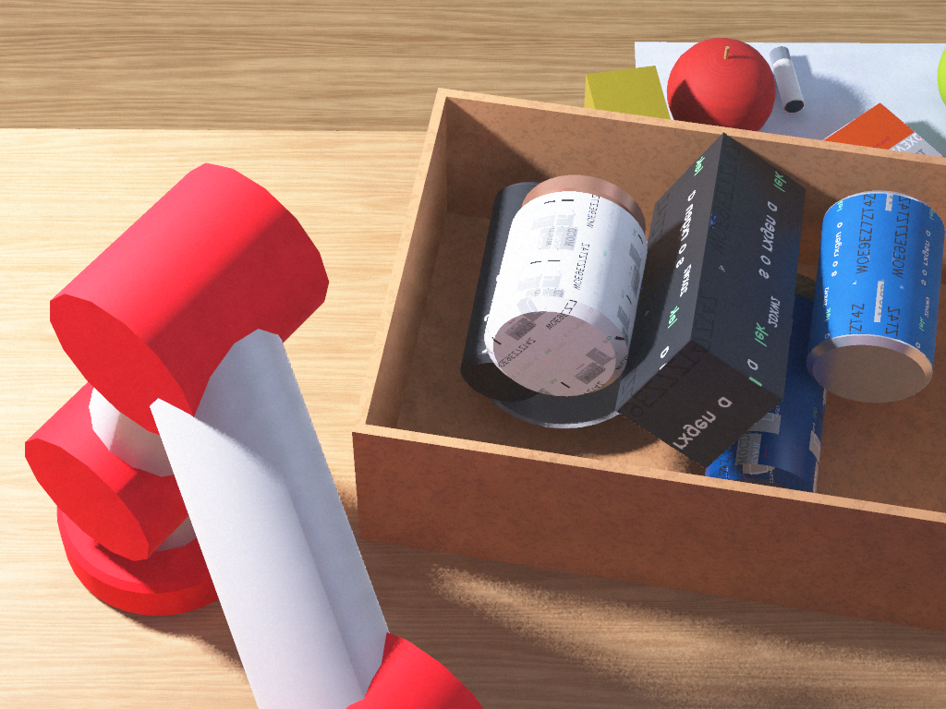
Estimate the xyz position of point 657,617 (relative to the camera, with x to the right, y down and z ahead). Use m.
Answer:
(0.109, 0.155, 1.330)

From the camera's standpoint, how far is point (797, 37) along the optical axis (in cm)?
256.9

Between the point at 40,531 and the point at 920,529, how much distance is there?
0.52 meters

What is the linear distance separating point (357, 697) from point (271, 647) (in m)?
0.05

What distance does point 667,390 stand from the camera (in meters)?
1.25

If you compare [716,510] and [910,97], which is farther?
[910,97]

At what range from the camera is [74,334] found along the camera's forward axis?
1098 mm

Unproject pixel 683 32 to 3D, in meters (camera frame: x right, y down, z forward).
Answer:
(0.240, -0.368, 2.572)

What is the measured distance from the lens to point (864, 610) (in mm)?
1321

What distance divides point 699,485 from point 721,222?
0.556 feet

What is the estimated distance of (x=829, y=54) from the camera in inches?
62.36

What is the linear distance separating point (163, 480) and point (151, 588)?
9.5cm

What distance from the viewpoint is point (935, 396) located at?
55.74 inches

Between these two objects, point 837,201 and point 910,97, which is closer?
point 837,201

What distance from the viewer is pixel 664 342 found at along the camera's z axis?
1262 millimetres

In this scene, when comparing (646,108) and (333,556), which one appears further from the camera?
(646,108)

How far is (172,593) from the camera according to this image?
1.30 meters
